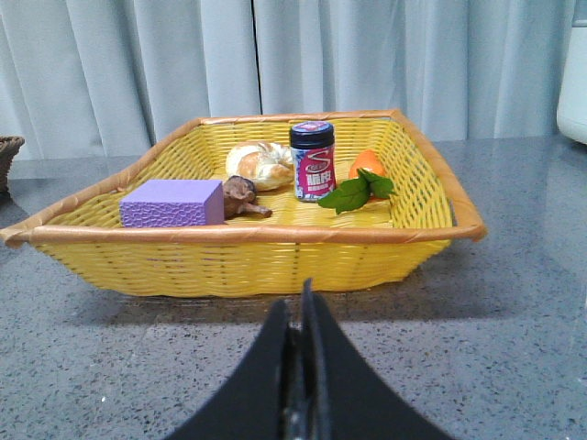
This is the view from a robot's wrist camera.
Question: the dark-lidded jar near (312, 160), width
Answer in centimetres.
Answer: 4.3 centimetres

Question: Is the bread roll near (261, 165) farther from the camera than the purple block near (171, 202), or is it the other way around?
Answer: the bread roll

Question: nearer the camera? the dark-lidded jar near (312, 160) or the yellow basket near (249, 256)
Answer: the yellow basket

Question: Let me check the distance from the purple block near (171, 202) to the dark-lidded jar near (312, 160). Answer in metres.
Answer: 0.192 metres

